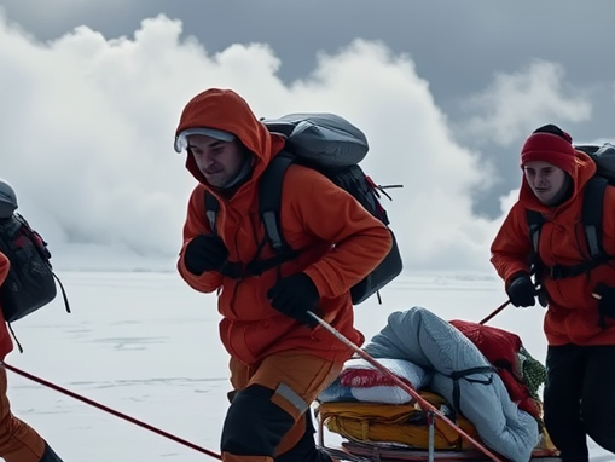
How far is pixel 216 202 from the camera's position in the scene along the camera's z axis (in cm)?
410

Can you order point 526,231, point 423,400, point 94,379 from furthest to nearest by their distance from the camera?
point 94,379 > point 526,231 > point 423,400

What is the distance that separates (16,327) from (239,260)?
47.2 feet

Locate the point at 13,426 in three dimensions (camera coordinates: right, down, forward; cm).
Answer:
(-147, 97, 503)

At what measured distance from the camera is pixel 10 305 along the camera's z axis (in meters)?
5.09

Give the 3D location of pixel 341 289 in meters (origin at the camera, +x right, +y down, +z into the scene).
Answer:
(0.13, 0.22, 3.81)

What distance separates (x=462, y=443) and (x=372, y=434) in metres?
0.41

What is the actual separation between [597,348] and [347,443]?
1435mm

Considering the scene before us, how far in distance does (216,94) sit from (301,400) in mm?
1201

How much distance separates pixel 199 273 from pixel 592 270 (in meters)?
2.29

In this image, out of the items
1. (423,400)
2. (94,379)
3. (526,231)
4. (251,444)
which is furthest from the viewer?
(94,379)

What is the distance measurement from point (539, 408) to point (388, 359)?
2.76ft

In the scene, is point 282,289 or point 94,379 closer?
point 282,289

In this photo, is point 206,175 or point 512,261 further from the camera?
point 512,261

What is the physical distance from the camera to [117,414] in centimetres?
495

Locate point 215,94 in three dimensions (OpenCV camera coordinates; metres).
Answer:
(-0.35, -0.51, 3.76)

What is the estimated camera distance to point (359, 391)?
4681 mm

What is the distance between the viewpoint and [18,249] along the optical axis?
202 inches

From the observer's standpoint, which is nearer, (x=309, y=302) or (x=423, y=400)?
(x=309, y=302)

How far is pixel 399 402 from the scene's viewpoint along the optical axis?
461 centimetres

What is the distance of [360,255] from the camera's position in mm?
3854

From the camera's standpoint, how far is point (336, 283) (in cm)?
380

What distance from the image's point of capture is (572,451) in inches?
210
